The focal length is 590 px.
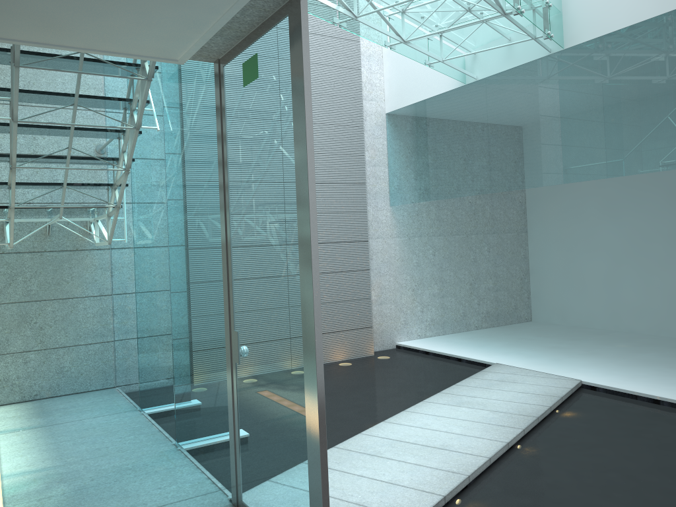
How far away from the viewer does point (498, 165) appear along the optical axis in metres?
5.33

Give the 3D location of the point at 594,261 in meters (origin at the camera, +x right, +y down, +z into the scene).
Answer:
(3.11, 0.35, 7.09)

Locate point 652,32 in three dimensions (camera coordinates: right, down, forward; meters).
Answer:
(2.19, -1.40, 4.08)

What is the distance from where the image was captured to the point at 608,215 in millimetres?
6912

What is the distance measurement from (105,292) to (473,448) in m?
3.40

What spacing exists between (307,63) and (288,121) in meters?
0.22

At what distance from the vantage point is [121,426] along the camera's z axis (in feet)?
13.0

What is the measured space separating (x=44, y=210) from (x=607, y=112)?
422 centimetres

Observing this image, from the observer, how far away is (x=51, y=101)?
3420 mm

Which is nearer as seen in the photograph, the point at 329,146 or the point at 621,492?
the point at 621,492

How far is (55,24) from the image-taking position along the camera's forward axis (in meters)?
2.09

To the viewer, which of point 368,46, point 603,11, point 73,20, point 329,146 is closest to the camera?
point 73,20

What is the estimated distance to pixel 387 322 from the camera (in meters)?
6.68

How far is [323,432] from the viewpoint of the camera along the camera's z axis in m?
1.97

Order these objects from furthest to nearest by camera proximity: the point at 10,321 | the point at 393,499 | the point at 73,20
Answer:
the point at 10,321
the point at 393,499
the point at 73,20

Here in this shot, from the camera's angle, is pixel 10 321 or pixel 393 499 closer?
pixel 393 499

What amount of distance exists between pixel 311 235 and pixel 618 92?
3.34 metres

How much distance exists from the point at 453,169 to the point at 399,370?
203cm

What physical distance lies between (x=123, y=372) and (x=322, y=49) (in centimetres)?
372

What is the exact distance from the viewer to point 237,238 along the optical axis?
2.56m

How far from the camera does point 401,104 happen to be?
21.3ft

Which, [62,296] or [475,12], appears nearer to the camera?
[475,12]

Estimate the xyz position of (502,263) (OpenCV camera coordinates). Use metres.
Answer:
(2.15, 0.39, 7.66)
